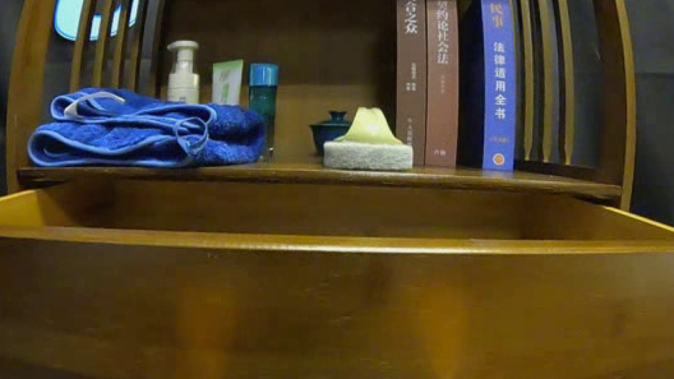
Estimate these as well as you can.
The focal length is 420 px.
Prompt: Find out if the desk seen at (294,174) is farther than 0.6 m from the camera
True or false?
Response: False

Prompt: Guess how far the spot at (101,197) is from the lens. Answer in a sentence.
Response: In camera coordinates, the spot at (101,197) has a depth of 0.384 m.

Prompt: How far is the spot at (59,259) from where the picture was taken? Answer in a sentence.
Response: The distance from the camera to the spot at (59,259) is 0.122 m.

Prompt: In three-dimensional space, how far apart are the spot at (419,222) and the spot at (543,276)? Answer in a sentence.
Response: The vector from the spot at (419,222) to the spot at (543,276) has a length of 0.271 m.

Prompt: How far back from the lens is the spot at (419,222)? Answer in a sentence.
Response: By my estimate, the spot at (419,222) is 0.402 m from the camera.

